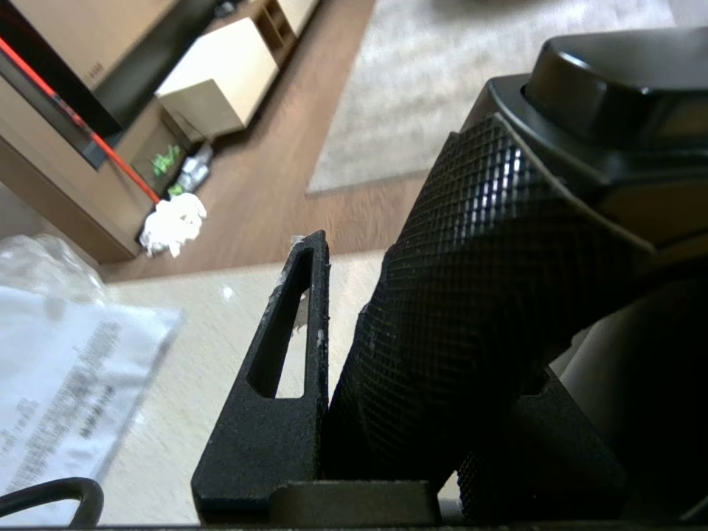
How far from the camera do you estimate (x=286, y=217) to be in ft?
6.856

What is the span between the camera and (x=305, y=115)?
8.581 feet

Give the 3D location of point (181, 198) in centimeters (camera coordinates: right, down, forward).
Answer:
(-89.3, -35.0, 243.9)

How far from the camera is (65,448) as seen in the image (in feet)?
1.405

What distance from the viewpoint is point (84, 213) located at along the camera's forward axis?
218.5 centimetres

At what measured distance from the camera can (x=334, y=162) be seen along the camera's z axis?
7.188 ft

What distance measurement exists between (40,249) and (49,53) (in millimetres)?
1903

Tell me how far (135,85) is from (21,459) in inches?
99.97

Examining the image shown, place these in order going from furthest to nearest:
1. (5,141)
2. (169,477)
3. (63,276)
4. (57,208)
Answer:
1. (57,208)
2. (5,141)
3. (63,276)
4. (169,477)

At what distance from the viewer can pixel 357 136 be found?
2.255 m

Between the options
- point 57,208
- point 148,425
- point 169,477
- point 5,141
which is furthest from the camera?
point 57,208

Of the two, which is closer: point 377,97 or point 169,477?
point 169,477

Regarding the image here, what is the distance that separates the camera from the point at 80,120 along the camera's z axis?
2.175 meters

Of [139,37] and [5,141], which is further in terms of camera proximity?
[139,37]

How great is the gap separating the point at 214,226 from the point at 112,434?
197.6cm

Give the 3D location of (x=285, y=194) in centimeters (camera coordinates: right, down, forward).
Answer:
(-32.2, -33.2, 221.7)

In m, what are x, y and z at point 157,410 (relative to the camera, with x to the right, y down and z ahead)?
(-0.178, 0.132, 0.423)

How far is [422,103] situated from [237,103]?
3.361ft

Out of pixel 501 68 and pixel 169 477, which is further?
pixel 501 68

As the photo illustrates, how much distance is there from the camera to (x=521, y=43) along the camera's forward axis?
2.151 m

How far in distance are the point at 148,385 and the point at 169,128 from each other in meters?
2.474

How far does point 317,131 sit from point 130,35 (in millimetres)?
1166

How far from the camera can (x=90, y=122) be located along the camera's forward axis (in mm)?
2245
